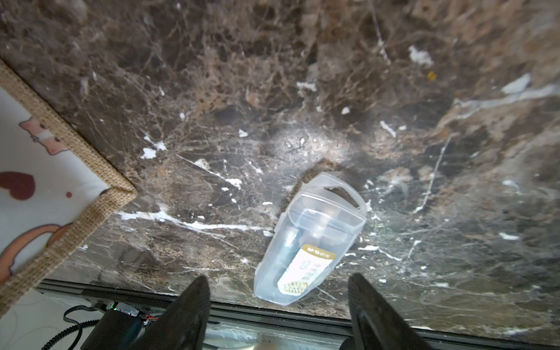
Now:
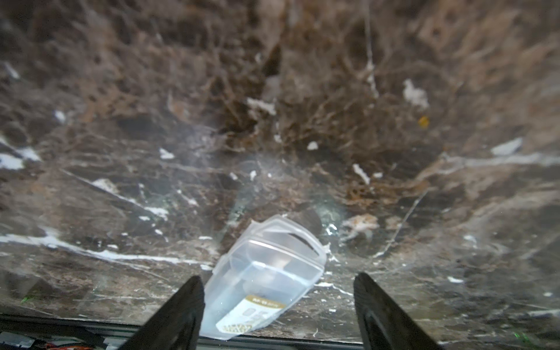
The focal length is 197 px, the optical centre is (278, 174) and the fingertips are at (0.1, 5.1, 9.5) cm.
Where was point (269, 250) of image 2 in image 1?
[318, 202]
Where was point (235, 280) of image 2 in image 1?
[292, 235]
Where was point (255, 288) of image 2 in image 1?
[308, 240]
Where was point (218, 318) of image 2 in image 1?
[279, 274]
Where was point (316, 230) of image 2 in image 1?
[356, 187]
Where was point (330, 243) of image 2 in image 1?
[370, 200]
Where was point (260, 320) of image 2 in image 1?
[314, 276]
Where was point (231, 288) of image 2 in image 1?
[289, 244]
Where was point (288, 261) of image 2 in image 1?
[336, 212]
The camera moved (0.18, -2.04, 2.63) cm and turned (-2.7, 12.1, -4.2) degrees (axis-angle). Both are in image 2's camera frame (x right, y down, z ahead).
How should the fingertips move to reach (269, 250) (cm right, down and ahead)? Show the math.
Match in image 1: (318, 202)
Lens distortion: small
Without the rotation = (318, 202) rotated by (2.7, -12.1, 4.2) degrees = (274, 193)
Shift in y = 193 - 250 = -57 px
Pixels from centre = 193 - 174 = 19 px
Depth = (focal length × move down - pixels from centre × move ahead) / shift = (197 × (-2.04) - 19 × 2.63) / (-57) = (-401.88 - 49.97) / (-57) = -451.85 / (-57) = 7.9 cm
Right of the camera ≈ -0.4 cm
Down from the camera ≈ 2.9 cm
Offset = (right, down, depth) - fingertips = (-0.4, 2.9, 7.9) - (0.1, 5.1, 9.5) = (-0.5, -2.2, -1.6) cm
Between the fingers? no
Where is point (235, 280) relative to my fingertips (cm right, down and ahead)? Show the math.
Match in image 1: (292, 235)
Lens distortion: small
Without the rotation = (292, 235) rotated by (2.7, -12.1, 4.2) degrees = (246, 225)
Shift in y = 225 - 280 = -55 px
Pixels from centre = 225 - 174 = 51 px
Depth = (focal length × move down - pixels from centre × move ahead) / shift = (197 × (-2.04) - 51 × 2.63) / (-55) = (-401.88 - 134.13) / (-55) = -536.01 / (-55) = 9.7 cm
Right of the camera ≈ -2.2 cm
Down from the camera ≈ 4.9 cm
Offset = (right, down, depth) - fingertips = (-2.2, 4.9, 9.7) - (0.1, 5.1, 9.5) = (-2.3, -0.2, 0.2) cm
Between the fingers? maybe
